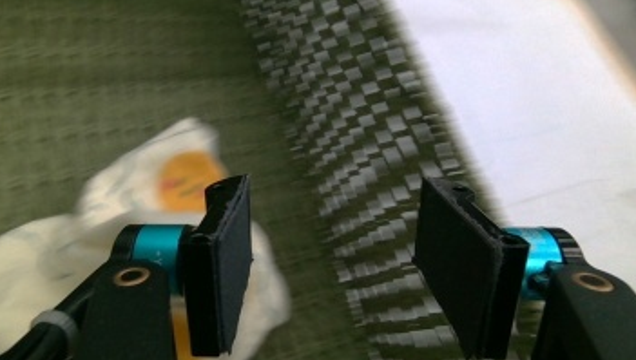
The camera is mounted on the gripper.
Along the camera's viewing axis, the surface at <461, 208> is 9 cm out.
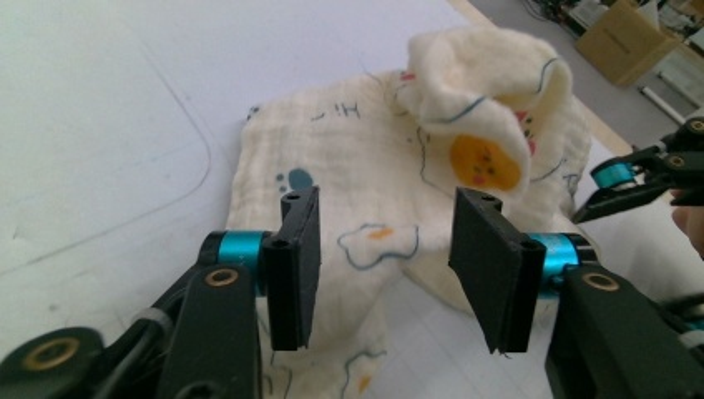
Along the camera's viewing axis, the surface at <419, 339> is 16 cm out.
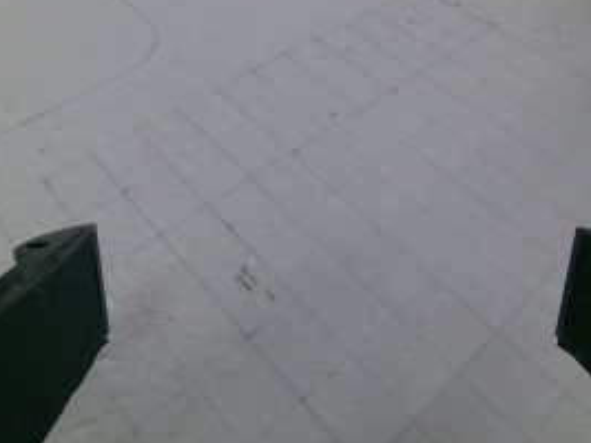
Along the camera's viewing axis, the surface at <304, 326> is 15 cm out.
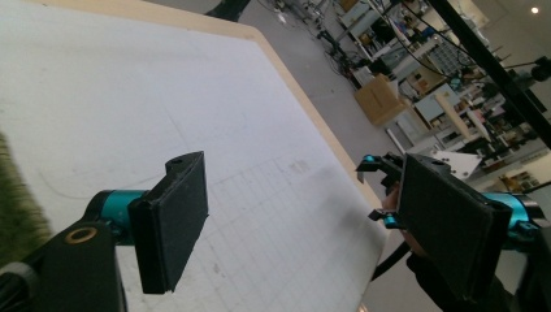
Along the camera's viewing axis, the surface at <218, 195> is 33 cm out.
